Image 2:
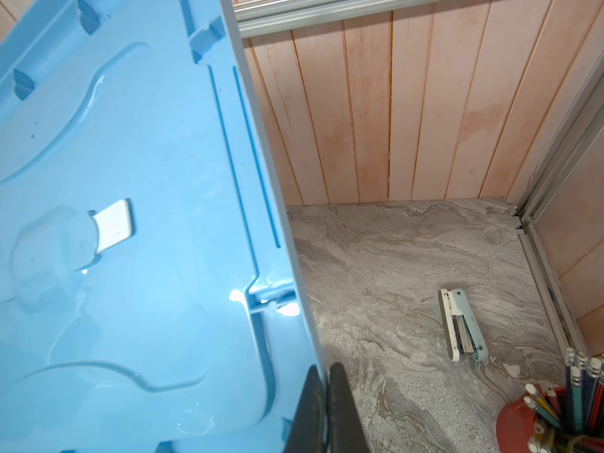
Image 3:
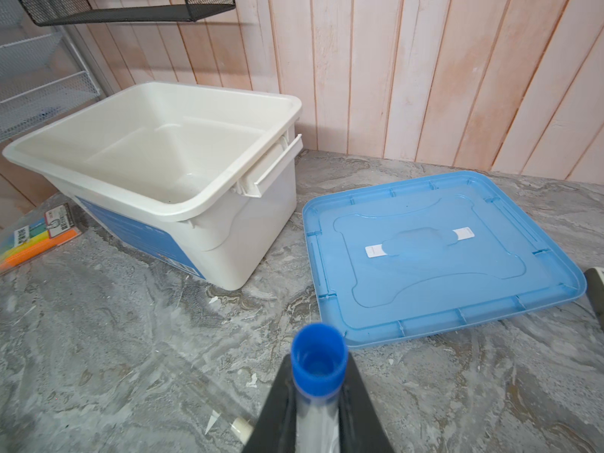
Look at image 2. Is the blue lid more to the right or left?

Left.

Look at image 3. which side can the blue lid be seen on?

Right.

